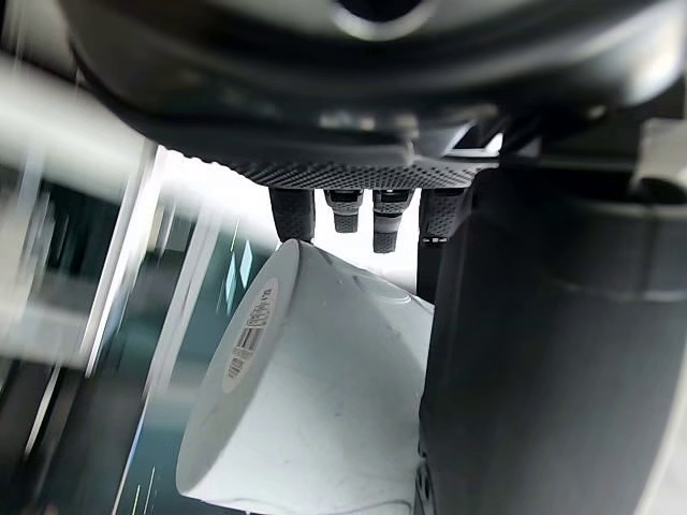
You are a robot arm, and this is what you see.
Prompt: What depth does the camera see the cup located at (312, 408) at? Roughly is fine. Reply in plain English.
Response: The photo places the cup located at (312, 408) at a depth of 0.07 m.

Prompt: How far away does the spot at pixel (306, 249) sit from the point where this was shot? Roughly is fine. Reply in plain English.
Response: Relative to the camera, the spot at pixel (306, 249) sits at a depth of 0.10 m.

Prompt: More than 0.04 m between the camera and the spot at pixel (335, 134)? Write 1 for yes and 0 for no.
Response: 1

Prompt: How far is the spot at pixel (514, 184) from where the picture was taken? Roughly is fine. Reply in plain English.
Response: Relative to the camera, the spot at pixel (514, 184) sits at a depth of 0.05 m.

